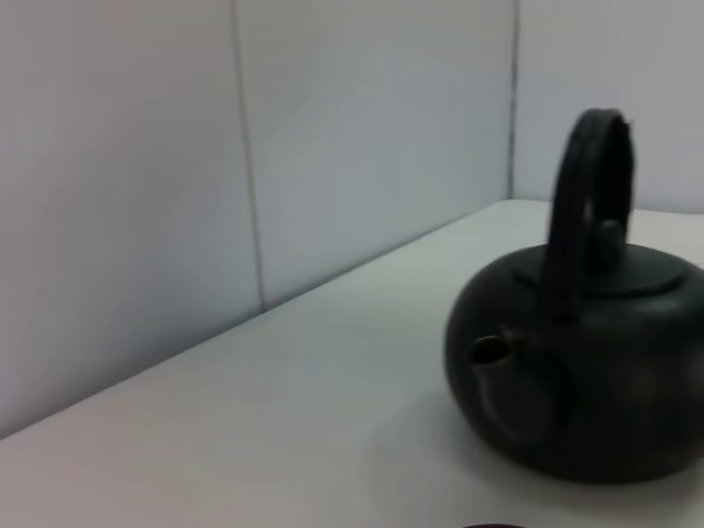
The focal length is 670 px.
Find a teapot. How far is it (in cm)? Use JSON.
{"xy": [575, 336], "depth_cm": 27.4}
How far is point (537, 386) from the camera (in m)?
0.254
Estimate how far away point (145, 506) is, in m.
0.308
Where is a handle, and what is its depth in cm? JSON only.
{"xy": [600, 132], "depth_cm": 28.5}
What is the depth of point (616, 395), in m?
0.269
